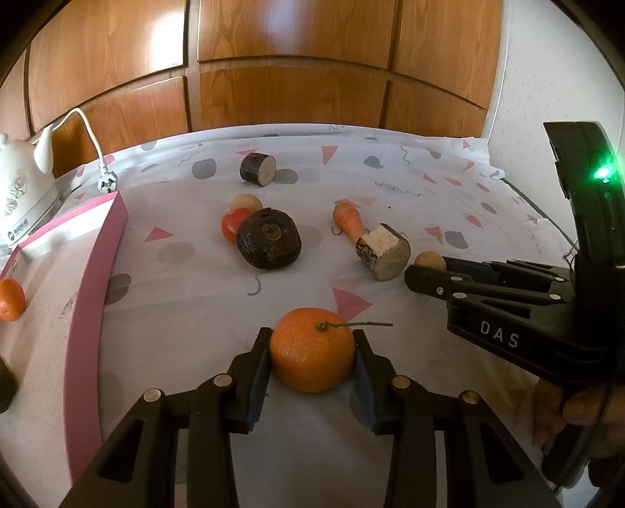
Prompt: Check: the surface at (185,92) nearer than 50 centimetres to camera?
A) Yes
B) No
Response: A

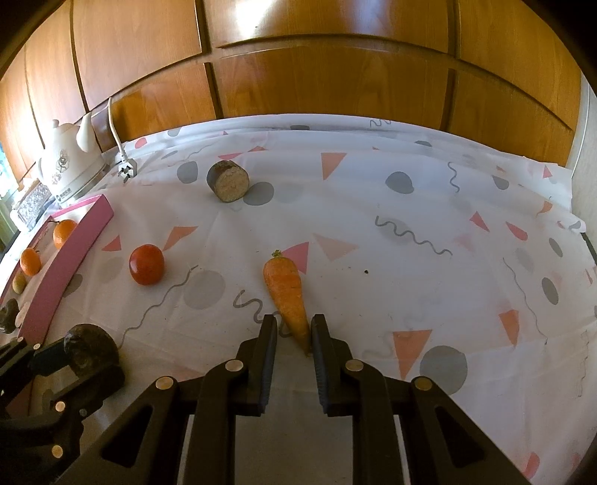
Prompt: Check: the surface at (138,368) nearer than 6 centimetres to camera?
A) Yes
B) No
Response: B

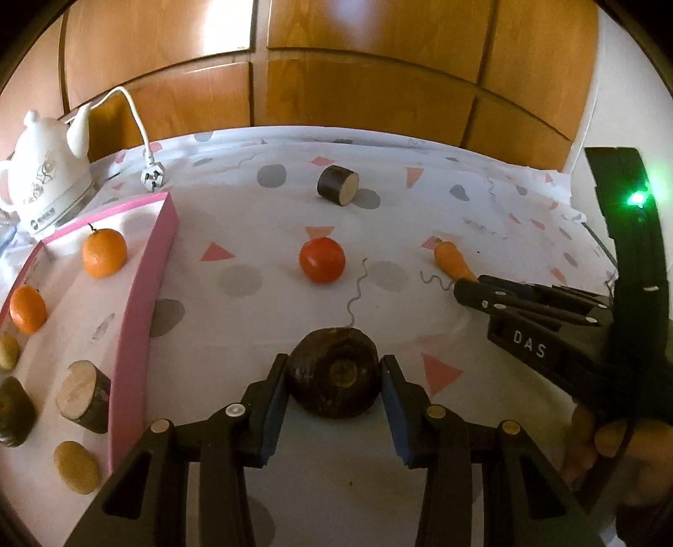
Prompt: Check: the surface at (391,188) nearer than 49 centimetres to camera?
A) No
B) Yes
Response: B

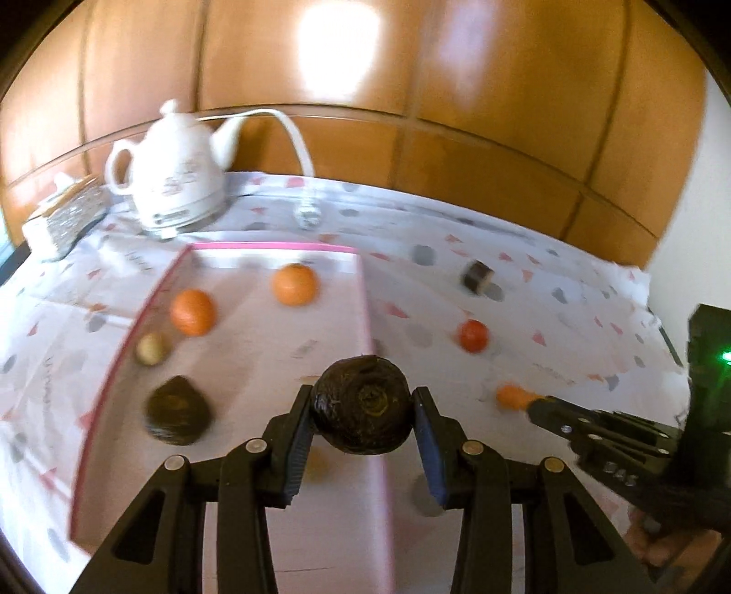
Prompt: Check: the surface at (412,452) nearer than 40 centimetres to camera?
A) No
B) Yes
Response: B

